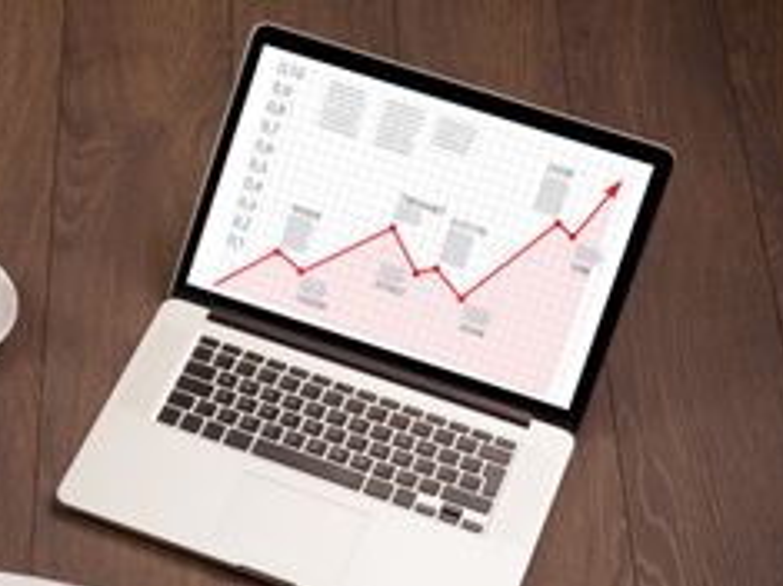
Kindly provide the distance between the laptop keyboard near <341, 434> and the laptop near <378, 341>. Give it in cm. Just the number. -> 8.8
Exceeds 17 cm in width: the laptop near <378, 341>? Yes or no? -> Yes
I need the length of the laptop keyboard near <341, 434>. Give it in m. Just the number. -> 0.279
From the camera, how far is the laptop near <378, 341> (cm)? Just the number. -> 217.9
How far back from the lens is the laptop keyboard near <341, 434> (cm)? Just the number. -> 215.4
